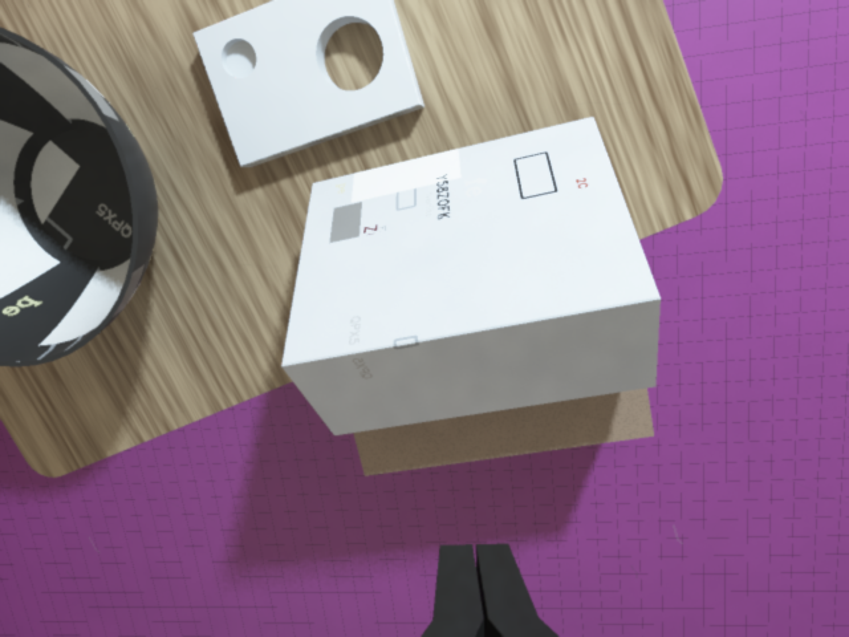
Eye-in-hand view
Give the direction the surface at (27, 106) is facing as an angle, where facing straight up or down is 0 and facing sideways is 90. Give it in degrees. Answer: 56 deg
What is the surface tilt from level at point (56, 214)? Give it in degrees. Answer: 0 deg
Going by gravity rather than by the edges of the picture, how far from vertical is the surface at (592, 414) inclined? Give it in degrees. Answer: 90 deg
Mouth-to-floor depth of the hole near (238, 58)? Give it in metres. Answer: 0.005 m
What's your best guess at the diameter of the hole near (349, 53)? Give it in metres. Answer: 0.029 m
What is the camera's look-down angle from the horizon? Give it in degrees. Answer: 74 deg
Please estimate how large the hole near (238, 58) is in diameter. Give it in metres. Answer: 0.016 m
